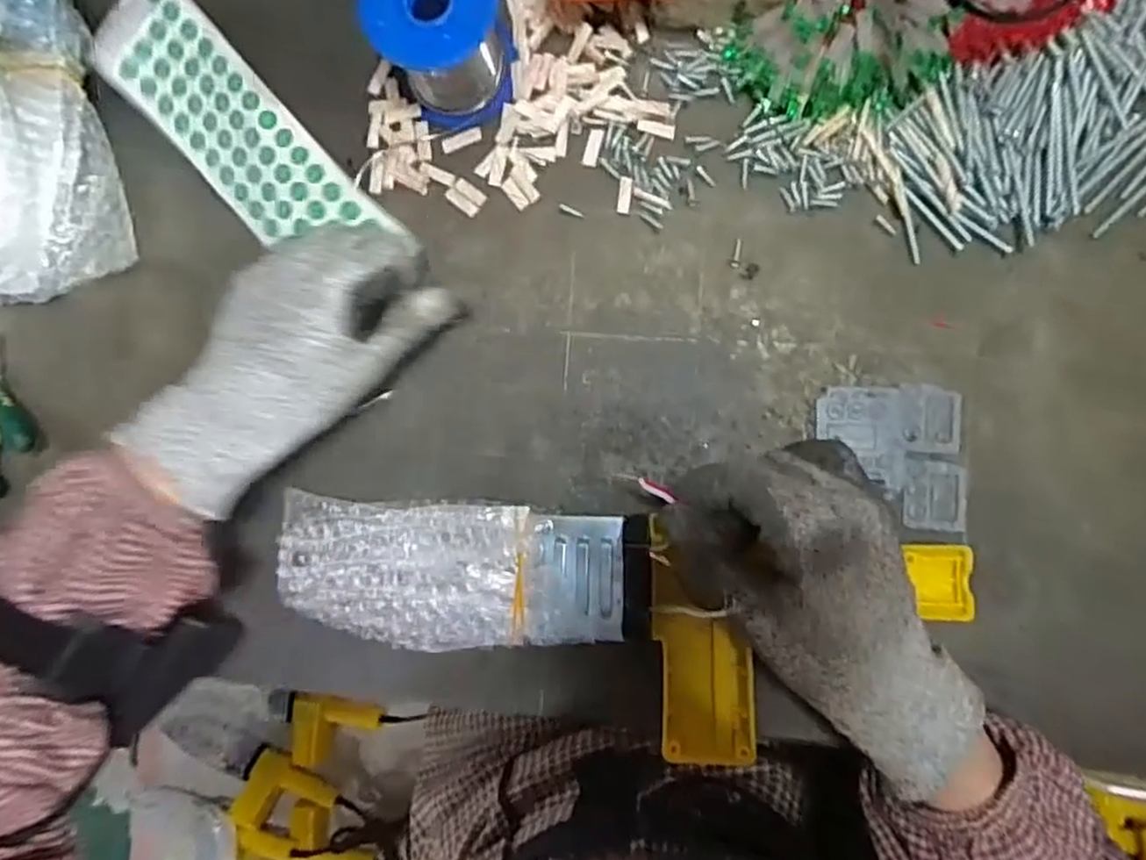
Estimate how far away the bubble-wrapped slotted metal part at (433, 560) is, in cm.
35.2
